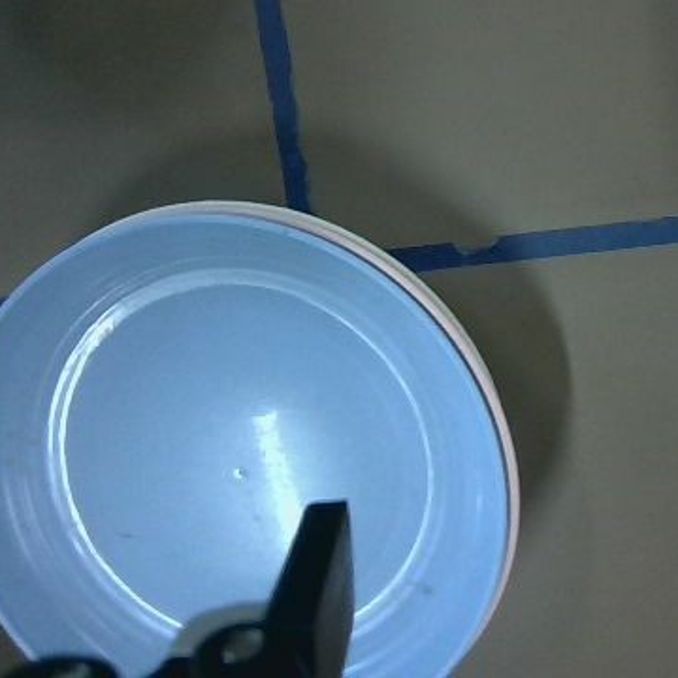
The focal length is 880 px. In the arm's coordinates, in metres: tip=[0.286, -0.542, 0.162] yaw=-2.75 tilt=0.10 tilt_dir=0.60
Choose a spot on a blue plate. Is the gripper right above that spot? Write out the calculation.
Blue plate: at (211, 368)
Going straight down, the gripper lands at: (540, 321)
Offset right in the picture: about -0.124 m
Offset up in the picture: about -0.015 m
Picture right, in the arm's axes = (cos(yaw), sin(yaw)) = (cos(-2.75), sin(-2.75)) = (-0.924, -0.382)
Picture up, in the arm's axes = (-sin(yaw), cos(yaw)) = (0.382, -0.924)
Move = offset right * picture right + offset up * picture up = -0.124 * (-0.924, -0.382) + (-0.015) * (0.382, -0.924) = (0.109, 0.061) m
New position = tip + move = (0.286, -0.542) + (0.109, 0.061) = (0.395, -0.481) m
Length of the move = sqrt(0.109^2 + 0.061^2) = 0.125 m
Lined up (within 0.02 m)? 0.125 >= 0.02, so no
